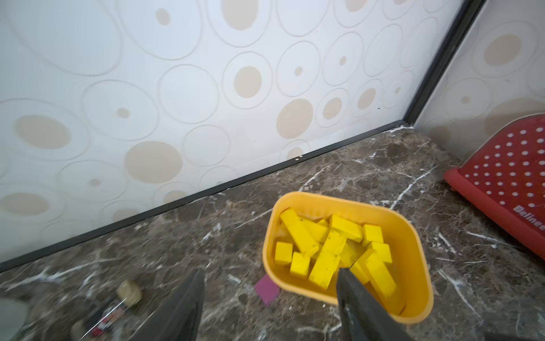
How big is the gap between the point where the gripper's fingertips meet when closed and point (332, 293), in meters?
0.27

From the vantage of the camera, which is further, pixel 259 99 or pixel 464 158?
pixel 464 158

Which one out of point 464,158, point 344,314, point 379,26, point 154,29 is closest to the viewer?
point 344,314

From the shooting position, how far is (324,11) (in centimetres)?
35.1

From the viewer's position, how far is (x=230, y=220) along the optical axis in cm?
41.8

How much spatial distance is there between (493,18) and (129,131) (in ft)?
2.65

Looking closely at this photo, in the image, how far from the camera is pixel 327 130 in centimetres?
55.6

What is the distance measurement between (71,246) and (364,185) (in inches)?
26.14

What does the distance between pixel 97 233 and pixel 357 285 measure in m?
0.55

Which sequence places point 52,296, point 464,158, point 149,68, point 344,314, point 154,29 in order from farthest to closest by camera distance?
point 464,158 → point 52,296 → point 149,68 → point 154,29 → point 344,314

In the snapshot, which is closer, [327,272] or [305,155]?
[327,272]

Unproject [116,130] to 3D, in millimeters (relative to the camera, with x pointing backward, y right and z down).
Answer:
(-337, -271, -65)

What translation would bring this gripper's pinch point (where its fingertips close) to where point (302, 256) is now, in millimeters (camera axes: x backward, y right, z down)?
(-237, 55, 91)

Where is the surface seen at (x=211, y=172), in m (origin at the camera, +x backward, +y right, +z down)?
(-0.482, -0.149, 0.008)

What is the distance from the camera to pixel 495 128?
18.56 inches

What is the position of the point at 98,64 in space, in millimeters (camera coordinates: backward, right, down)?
(-275, -248, -141)

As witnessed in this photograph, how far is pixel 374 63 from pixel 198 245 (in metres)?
0.56

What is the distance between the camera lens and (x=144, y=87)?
31.6 cm

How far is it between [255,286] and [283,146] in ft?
1.08

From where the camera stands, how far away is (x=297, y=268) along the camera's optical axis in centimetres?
32.2

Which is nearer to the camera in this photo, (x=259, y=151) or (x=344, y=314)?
(x=344, y=314)

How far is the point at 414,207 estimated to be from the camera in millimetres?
419

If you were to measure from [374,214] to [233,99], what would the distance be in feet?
1.13

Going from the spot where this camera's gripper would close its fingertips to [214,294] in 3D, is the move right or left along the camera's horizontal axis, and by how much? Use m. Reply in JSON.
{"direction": "left", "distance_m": 0.097}

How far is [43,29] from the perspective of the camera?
0.769 feet

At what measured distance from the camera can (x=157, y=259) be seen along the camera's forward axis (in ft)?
1.22

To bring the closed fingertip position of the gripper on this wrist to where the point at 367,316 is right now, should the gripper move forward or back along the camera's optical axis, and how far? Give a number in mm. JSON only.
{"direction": "back", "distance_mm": 30}
